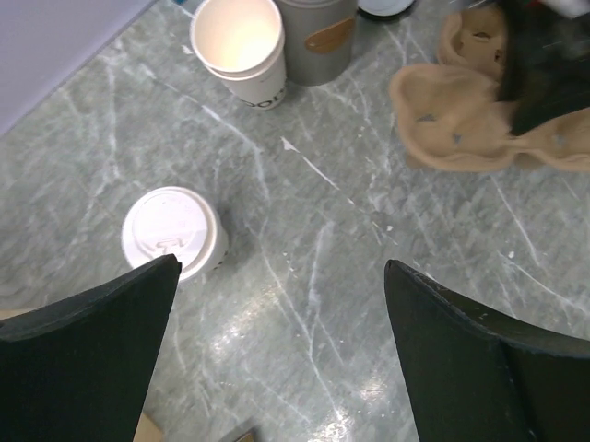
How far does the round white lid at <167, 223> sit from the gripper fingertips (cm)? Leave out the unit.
20.5

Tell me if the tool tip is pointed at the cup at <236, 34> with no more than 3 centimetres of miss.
no

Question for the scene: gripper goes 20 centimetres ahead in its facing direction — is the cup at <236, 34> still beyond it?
yes

